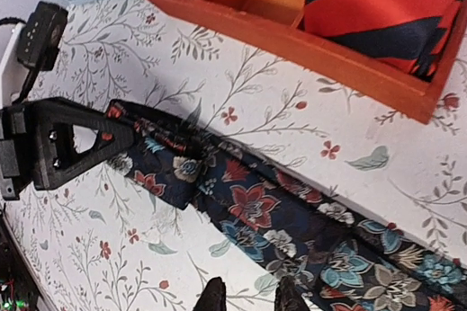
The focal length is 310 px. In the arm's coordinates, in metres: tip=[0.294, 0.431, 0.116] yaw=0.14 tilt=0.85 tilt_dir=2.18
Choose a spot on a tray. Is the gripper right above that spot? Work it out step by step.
Tray: pixel (316, 57)
Spot straight below the gripper: (249, 287)
Offset right in the image ≈ 0.014 m
Offset up in the image ≈ 0.116 m
Image right, in the arm's axes = (cos(yaw), sin(yaw)) = (cos(0.14), sin(0.14)) = (0.990, 0.140)
Image up, in the arm's axes = (-sin(yaw), cos(yaw)) = (-0.140, 0.990)
Move = offset right × image right + offset up × image up = 0.014 × (0.990, 0.140) + 0.116 × (-0.140, 0.990) = (-0.002, 0.117) m
Goal = tip + move = (0.294, 0.431) + (-0.002, 0.117) = (0.292, 0.548) m
Length of the move = √((-0.002)² + 0.117²) = 0.117 m
Lined up (within 0.02 m)? 0.117 ≥ 0.02, so no
